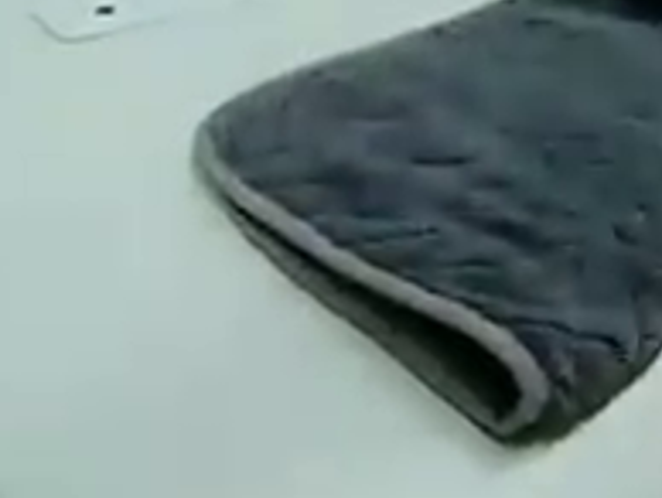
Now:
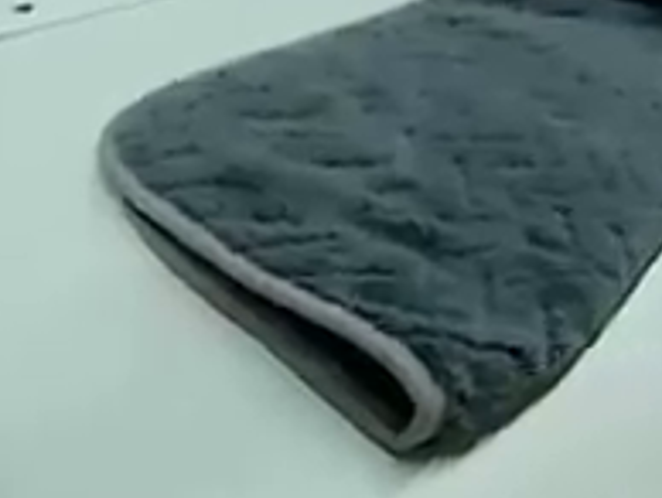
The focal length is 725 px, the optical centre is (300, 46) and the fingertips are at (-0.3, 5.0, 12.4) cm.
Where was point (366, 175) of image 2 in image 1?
[459, 172]
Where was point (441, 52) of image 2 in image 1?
[519, 54]
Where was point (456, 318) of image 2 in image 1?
[553, 308]
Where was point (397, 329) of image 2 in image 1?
[502, 318]
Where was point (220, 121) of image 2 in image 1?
[315, 120]
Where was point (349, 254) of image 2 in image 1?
[449, 248]
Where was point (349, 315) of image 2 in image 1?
[456, 305]
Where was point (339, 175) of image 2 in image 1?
[434, 172]
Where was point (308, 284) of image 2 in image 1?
[413, 277]
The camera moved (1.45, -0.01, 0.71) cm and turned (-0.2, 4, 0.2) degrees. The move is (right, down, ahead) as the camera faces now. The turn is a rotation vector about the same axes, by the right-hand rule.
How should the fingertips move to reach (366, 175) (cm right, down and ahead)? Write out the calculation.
In image 1: (459, 172)
Lens distortion: too large to triangulate
Estimated depth ≈ 22.2 cm
Right of the camera = (x - centre x) * depth / focal length = (366 - 300) * 22.2 / 725 = 2.0 cm
Down from the camera = (y - centre y) * depth / focal length = (175 - 46) * 22.2 / 725 = 4.0 cm
From the fingertips = (right, down, depth) - fingertips = (2.0, 4.0, 22.2) - (-0.3, 5.0, 12.4) = (2.3, -1.0, 9.8) cm
Between the fingers? no
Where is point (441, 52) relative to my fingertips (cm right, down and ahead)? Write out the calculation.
In image 1: (519, 54)
Lens distortion: too large to triangulate
Estimated depth ≈ 30.9 cm
Right of the camera = (x - centre x) * depth / focal length = (441 - 300) * 30.9 / 725 = 6.0 cm
Down from the camera = (y - centre y) * depth / focal length = (52 - 46) * 30.9 / 725 = 0.3 cm
From the fingertips = (right, down, depth) - fingertips = (6.0, 0.3, 30.9) - (-0.3, 5.0, 12.4) = (6.3, -4.7, 18.5) cm
Between the fingers? no
